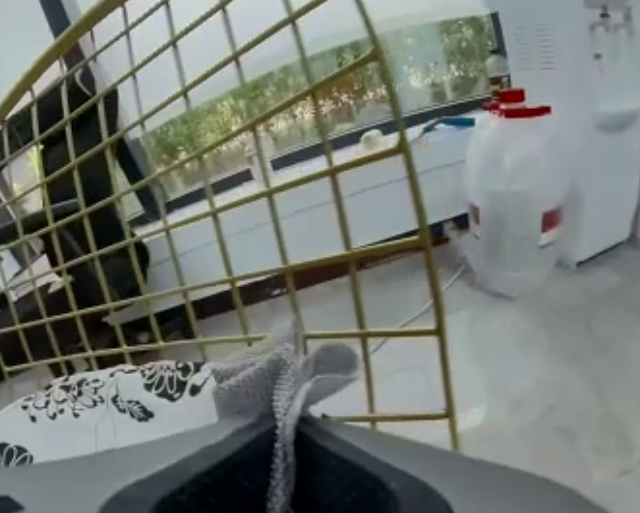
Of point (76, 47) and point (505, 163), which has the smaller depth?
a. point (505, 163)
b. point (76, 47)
a.
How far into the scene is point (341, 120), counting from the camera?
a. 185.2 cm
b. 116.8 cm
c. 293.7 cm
b.
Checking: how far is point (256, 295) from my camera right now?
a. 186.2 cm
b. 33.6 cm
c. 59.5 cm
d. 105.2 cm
d.
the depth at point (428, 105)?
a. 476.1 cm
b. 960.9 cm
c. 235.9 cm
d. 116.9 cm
d.
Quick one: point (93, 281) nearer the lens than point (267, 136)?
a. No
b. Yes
b.
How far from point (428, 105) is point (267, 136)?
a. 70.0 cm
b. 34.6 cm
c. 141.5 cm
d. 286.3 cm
a.
